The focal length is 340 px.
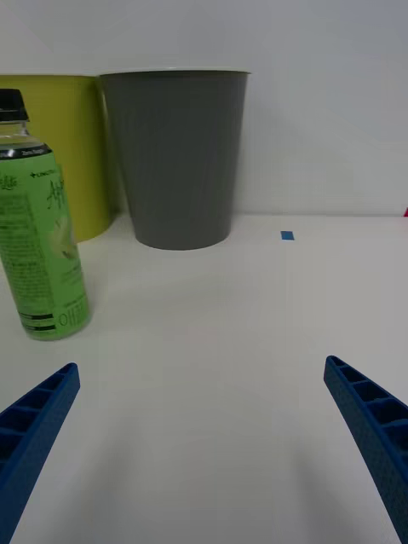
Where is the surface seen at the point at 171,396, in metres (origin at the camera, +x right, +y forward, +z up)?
(-0.024, 0.248, -0.093)

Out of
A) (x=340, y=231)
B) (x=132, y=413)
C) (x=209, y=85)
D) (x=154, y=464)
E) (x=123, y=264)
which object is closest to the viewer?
(x=154, y=464)

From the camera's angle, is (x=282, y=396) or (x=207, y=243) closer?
(x=282, y=396)

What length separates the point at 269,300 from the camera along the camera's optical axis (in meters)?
0.366

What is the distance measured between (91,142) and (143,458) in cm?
42.5

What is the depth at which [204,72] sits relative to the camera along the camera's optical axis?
1.214ft

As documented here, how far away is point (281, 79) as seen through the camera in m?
0.517

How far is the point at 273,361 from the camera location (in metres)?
0.281

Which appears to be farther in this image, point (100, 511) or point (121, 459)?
point (121, 459)

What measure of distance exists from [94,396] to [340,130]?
1.771 ft

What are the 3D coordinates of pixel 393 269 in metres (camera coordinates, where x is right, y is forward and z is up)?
(0.244, 0.432, 0.004)

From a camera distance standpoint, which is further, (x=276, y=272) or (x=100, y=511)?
(x=276, y=272)

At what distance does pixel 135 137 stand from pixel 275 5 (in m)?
0.286

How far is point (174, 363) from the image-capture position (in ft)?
0.917

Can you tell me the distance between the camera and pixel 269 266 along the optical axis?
44.2 centimetres

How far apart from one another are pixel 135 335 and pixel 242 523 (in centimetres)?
17.9

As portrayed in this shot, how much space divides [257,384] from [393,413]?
0.152 meters

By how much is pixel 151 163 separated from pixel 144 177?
2.4 cm

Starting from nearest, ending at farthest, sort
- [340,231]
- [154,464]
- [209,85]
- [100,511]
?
[100,511] < [154,464] < [209,85] < [340,231]

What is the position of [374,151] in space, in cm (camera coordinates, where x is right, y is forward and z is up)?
(28.7, 56.4, 20.3)

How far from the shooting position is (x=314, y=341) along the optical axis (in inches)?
11.97

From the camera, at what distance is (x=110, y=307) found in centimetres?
35.7

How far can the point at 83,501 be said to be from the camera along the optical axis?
182 mm
